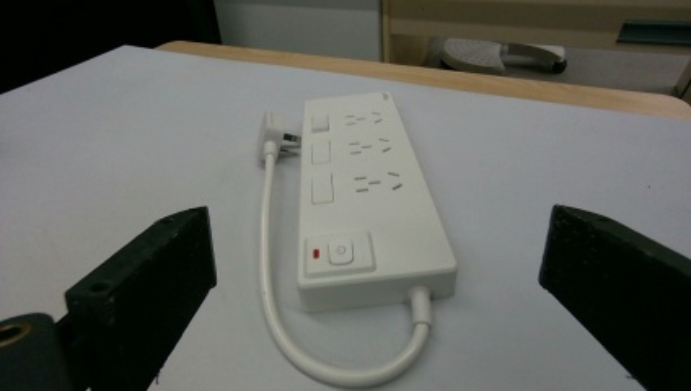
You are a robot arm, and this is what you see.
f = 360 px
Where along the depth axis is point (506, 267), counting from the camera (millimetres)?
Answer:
approximately 209 mm
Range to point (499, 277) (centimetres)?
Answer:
approximately 20.4 cm
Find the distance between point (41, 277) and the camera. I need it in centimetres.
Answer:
approximately 23.2 cm
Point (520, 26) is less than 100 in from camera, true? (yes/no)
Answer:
yes
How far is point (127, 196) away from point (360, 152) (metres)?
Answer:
approximately 0.197 m
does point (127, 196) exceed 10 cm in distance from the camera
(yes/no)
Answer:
yes
